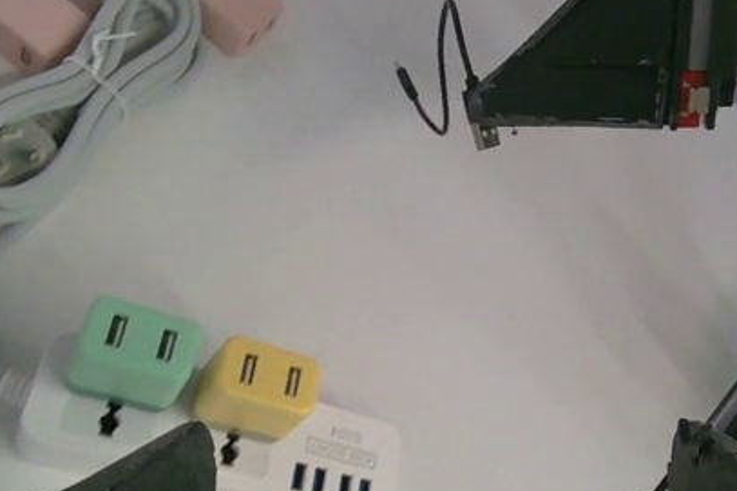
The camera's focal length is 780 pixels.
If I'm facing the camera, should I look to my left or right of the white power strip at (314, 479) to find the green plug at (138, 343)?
Right.
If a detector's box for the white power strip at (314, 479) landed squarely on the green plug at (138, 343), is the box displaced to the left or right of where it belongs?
Left.
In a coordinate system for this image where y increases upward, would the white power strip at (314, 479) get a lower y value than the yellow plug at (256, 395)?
Yes.
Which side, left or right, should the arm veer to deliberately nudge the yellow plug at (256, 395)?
Left.
